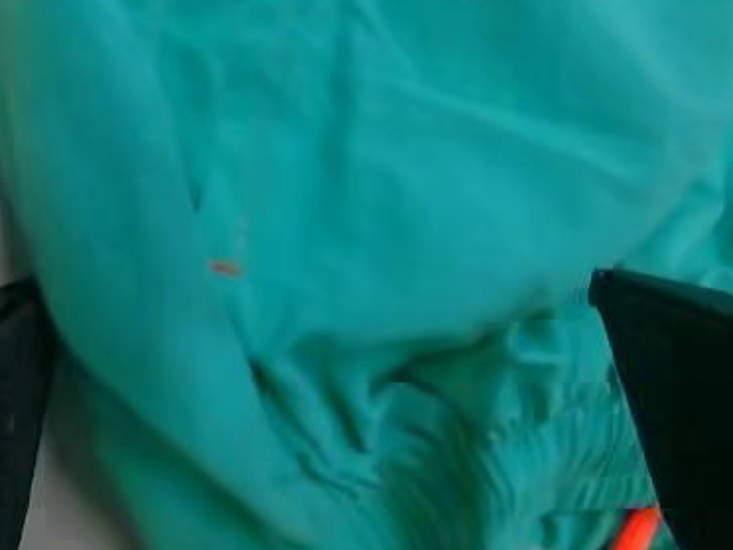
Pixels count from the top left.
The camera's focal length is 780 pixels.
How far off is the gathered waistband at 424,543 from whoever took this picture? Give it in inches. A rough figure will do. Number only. 5
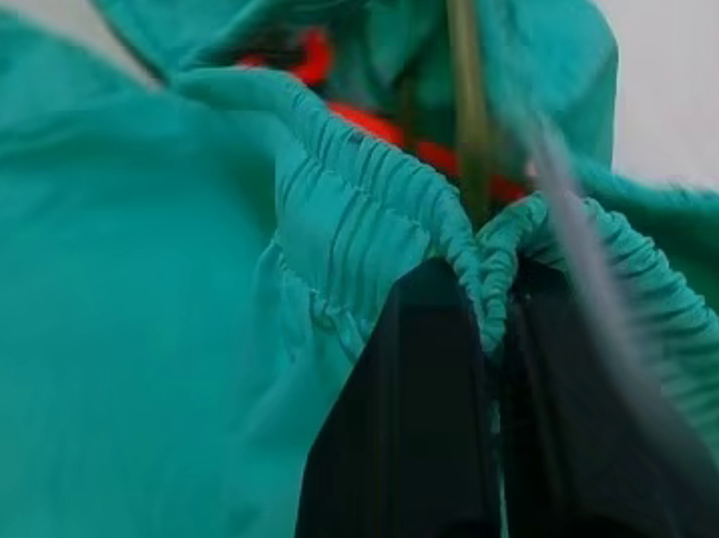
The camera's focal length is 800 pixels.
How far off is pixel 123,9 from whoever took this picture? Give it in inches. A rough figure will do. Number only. 9
